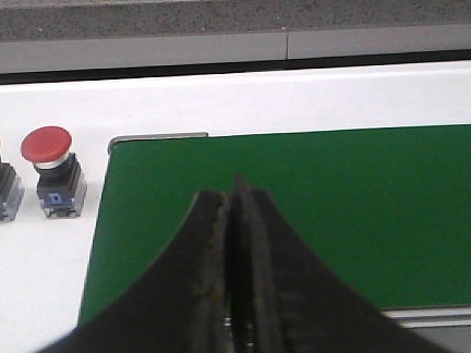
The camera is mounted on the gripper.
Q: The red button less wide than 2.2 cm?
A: no
